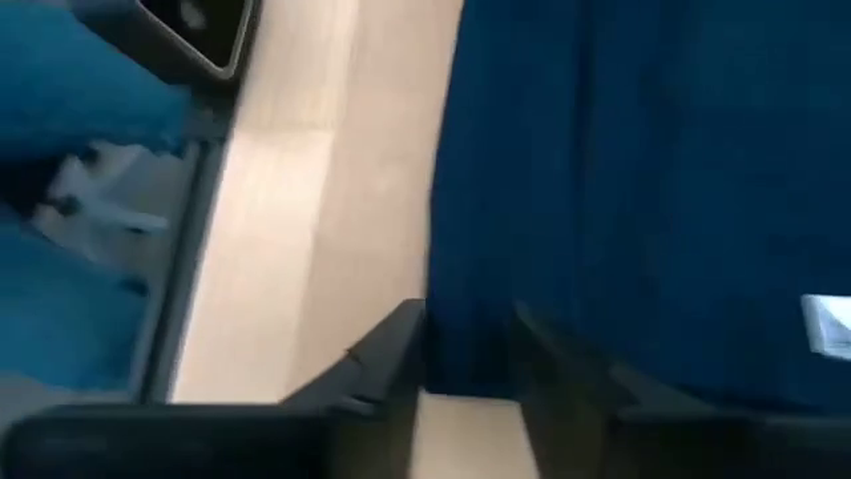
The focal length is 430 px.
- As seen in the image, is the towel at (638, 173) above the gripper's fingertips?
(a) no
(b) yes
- (b) yes
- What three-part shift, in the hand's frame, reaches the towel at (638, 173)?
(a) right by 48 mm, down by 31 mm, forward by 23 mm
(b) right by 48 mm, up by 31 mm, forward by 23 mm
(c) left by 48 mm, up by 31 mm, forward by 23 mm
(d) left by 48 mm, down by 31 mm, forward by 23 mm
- (b) right by 48 mm, up by 31 mm, forward by 23 mm
